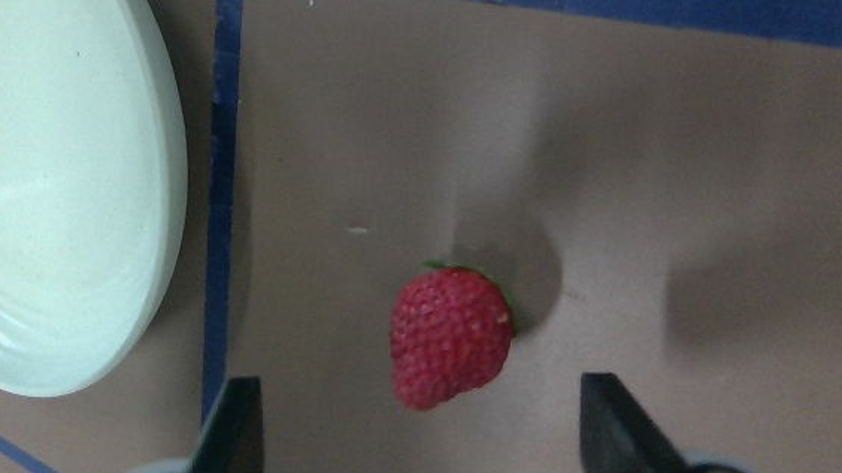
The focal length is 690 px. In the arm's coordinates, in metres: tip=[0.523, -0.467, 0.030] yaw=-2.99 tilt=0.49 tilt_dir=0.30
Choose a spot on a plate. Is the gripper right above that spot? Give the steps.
Plate: at (38, 132)
Spot straight below the gripper: (437, 385)
Offset right in the image ≈ -0.162 m
Offset up in the image ≈ 0.054 m
Image right, in the arm's axes = (cos(yaw), sin(yaw)) = (cos(-2.99), sin(-2.99)) = (-0.989, -0.151)
Image up, in the arm's axes = (-sin(yaw), cos(yaw)) = (0.151, -0.989)
Move = offset right × image right + offset up × image up = -0.162 × (-0.989, -0.151) + 0.054 × (0.151, -0.989) = (0.168, -0.029) m
New position = tip + move = (0.523, -0.467) + (0.168, -0.029) = (0.691, -0.496) m
Distance to move = √(0.168² + (-0.029)²) = 0.170 m
Lined up (within 0.02 m)? 0.170 ≥ 0.02, so no
